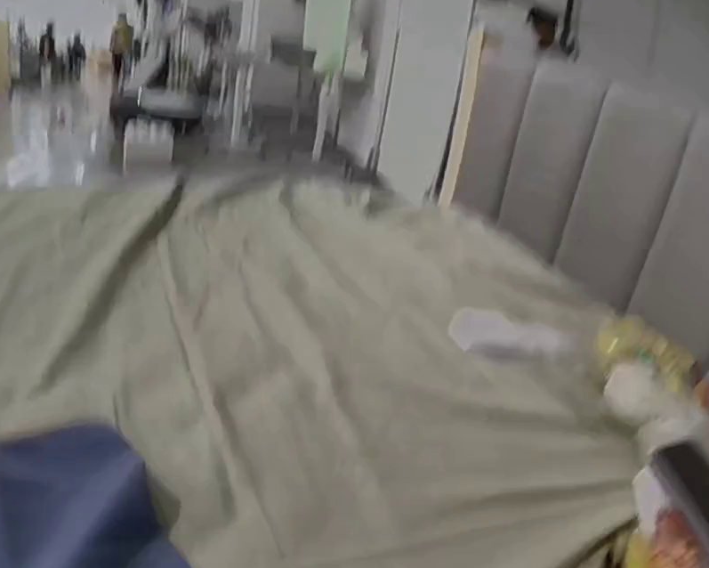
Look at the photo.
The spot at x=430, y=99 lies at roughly 280.6 cm from the camera.
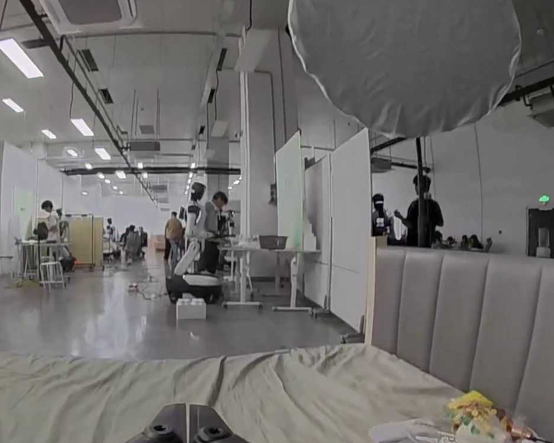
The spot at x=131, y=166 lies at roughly 695.8 cm from the camera.
